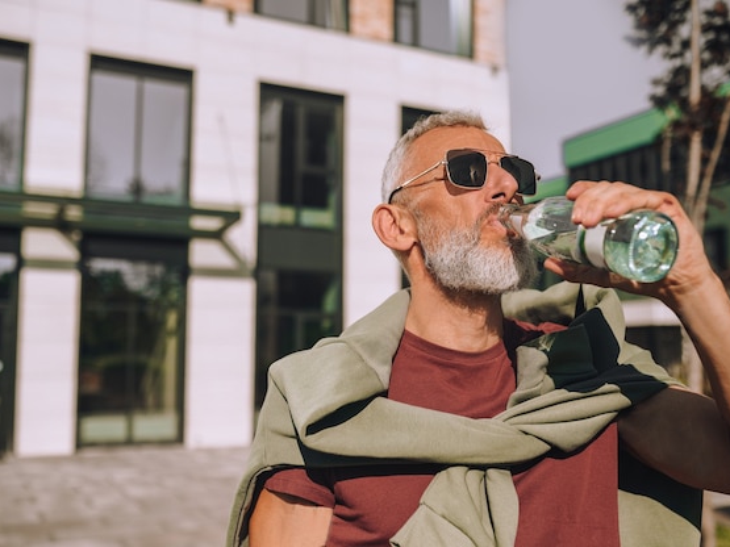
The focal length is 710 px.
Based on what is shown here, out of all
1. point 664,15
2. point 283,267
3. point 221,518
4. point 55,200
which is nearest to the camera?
point 664,15

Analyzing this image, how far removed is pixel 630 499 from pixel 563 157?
35.4 metres

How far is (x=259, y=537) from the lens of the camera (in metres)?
1.70

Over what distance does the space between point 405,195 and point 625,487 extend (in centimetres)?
93

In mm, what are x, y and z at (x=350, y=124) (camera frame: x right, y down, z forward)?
(-315, -3283, 15688)

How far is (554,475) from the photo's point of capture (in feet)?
5.18

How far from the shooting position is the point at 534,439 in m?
1.54

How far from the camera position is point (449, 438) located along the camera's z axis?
1.54 metres

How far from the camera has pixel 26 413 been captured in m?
12.7

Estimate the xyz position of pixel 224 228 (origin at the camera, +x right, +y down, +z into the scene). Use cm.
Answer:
(-276, -89, 1406)

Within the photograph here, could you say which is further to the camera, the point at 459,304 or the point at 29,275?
the point at 29,275

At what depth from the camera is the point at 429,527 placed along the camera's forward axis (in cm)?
148

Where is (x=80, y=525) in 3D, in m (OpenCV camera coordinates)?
(-3.06, 2.71, 7.74)

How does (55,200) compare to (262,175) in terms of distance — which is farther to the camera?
(262,175)

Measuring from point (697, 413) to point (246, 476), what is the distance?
1028 mm

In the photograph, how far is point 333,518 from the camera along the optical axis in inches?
64.4

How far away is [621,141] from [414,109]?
1920cm

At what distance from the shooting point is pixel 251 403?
14355mm

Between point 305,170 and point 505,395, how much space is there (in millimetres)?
13874

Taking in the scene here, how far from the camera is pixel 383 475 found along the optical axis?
1.61 meters

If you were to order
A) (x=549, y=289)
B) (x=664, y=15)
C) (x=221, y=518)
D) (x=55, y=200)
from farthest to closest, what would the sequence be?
(x=55, y=200) → (x=221, y=518) → (x=664, y=15) → (x=549, y=289)

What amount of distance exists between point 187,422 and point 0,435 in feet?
10.5
